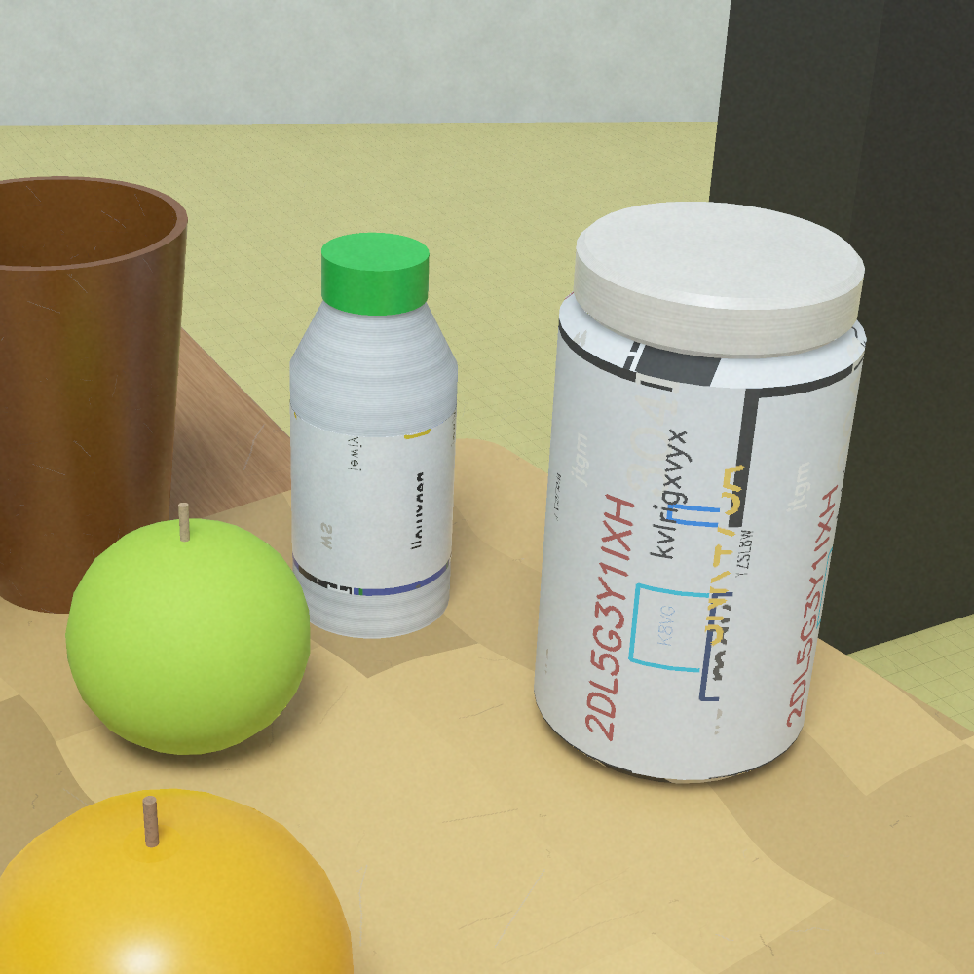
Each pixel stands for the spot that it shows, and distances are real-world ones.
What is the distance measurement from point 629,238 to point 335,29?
9.449ft

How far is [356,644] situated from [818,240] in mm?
181

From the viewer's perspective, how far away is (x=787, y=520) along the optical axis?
406 mm

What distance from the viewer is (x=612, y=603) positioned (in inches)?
16.54

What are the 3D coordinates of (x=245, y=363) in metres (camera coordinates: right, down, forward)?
(-0.324, -0.165, 2.260)

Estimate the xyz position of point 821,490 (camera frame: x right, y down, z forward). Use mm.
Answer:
(82, 1, 410)

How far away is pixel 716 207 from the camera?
0.43m

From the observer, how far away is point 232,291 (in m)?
2.48

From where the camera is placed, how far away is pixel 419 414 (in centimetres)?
46.9

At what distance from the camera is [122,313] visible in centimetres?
45.8

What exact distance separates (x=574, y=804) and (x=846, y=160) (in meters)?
1.09

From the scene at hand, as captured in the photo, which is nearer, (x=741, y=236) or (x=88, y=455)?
(x=741, y=236)

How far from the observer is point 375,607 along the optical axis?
0.49 meters

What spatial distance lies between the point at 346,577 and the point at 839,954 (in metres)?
0.18

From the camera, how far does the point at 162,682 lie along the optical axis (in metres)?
0.41

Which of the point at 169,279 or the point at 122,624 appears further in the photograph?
the point at 169,279

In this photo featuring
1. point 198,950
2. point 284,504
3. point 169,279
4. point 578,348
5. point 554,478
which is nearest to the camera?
point 198,950

